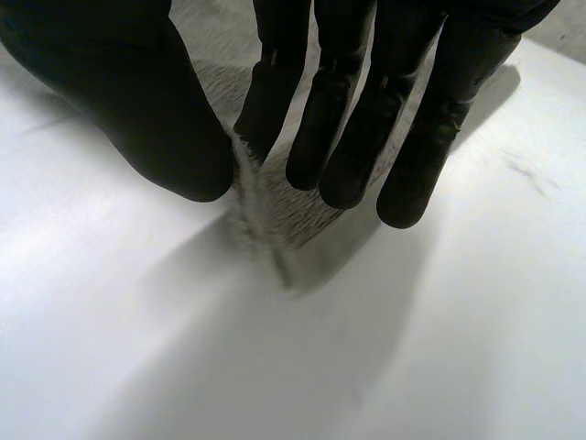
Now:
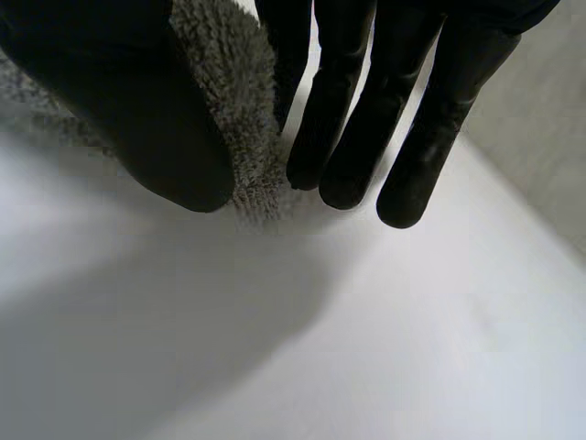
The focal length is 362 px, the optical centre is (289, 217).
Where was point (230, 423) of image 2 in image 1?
[276, 300]
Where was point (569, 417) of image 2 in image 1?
out of view
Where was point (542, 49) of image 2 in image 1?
out of view
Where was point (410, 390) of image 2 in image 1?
[448, 245]
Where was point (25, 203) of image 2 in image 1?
[60, 186]
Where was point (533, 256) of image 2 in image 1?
[577, 99]
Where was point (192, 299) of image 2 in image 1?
[217, 219]
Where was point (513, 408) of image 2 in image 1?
[568, 238]
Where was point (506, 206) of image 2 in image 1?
[535, 61]
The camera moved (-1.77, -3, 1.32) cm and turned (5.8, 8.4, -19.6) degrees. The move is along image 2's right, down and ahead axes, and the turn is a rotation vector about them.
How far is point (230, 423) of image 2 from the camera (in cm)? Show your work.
Same point in image 1: (276, 300)
Lens distortion: small
Corrected for the turn = (276, 300) rotated by (-5.8, -8.4, 19.6) degrees = (187, 322)
Shift in y = 322 - 423 = -101 px
Pixels from centre = 322 - 217 = 105 px
Depth = (focal length * move down - pixels from centre * move ahead) / shift = (362 * (-3) - 105 * 1.32) / (-101) = (-1086 - 138.6) / (-101) = -1224.6 / (-101) = 12.1 cm
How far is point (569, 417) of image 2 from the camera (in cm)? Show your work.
Same point in image 1: out of view, so can't triangulate
Depth by eye: about 23.8 cm
